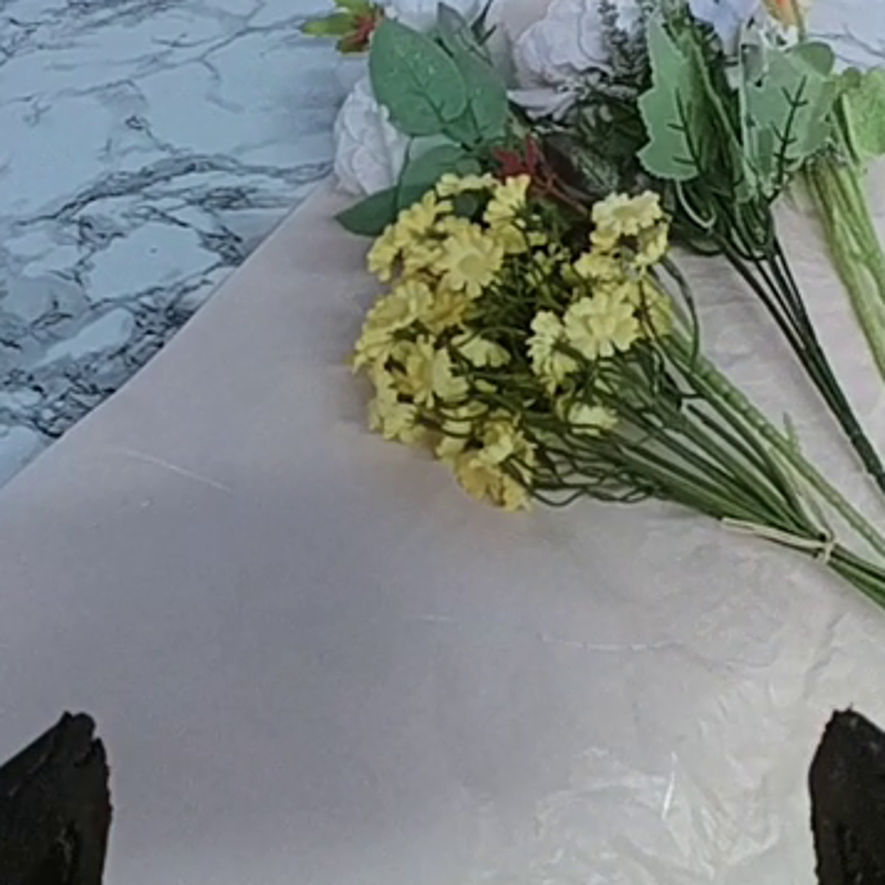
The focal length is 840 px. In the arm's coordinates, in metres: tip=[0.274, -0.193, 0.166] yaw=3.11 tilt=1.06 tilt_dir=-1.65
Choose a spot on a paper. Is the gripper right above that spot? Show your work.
Paper: pixel (375, 695)
Where the gripper would land: (424, 830)
Error right in the picture ~ -0.015 m
Error up in the picture ~ 0.043 m
Picture right, in the arm's axes = (cos(yaw), sin(yaw)) = (cos(3.11), sin(3.11)) = (-1.000, 0.032)
Picture up, in the arm's axes = (-sin(yaw), cos(yaw)) = (-0.032, -1.000)
Move = error right * picture right + error up * picture up = -0.015 * (-1.000, 0.032) + 0.043 * (-0.032, -1.000) = (0.014, -0.043) m
Goal = tip + move = (0.274, -0.193) + (0.014, -0.043) = (0.288, -0.236) m
Distance to move = sqrt(0.014**2 + (-0.043)**2) = 0.045 m
Lined up (within 0.02 m)? 0.045 >= 0.02, so no
